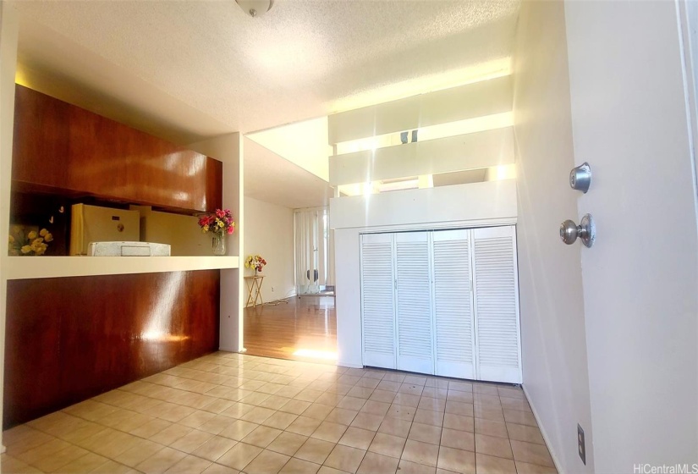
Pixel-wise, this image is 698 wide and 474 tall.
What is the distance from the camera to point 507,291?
7.98 ft

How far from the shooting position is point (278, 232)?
7.86 m

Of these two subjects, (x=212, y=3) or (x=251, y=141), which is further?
(x=251, y=141)

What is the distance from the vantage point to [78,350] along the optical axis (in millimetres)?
2293

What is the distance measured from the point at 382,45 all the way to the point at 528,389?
3.02m

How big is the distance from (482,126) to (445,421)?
110 inches

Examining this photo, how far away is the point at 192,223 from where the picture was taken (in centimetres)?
375

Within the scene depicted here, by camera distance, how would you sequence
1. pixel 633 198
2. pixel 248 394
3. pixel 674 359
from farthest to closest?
pixel 248 394
pixel 633 198
pixel 674 359

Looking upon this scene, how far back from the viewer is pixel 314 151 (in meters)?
5.18

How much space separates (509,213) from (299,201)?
19.5 ft

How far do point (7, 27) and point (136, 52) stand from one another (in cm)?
68

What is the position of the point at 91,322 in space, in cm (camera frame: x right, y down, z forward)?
(-228, 76, 239)

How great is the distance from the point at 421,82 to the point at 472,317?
7.68 feet

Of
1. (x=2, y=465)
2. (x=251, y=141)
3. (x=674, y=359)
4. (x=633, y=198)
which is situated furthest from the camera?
(x=251, y=141)

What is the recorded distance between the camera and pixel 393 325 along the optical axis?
2.81 metres

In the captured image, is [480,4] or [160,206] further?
[160,206]

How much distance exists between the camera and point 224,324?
362 centimetres

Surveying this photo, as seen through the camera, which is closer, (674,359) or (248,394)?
(674,359)

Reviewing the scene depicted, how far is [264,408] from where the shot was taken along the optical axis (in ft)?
7.13

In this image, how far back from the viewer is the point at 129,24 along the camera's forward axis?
1.91m

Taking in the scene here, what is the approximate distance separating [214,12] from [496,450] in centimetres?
338

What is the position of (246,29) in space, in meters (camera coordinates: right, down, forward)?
(-0.75, -1.53, 1.97)

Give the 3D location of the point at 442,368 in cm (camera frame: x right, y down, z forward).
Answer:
(92, 129, 263)
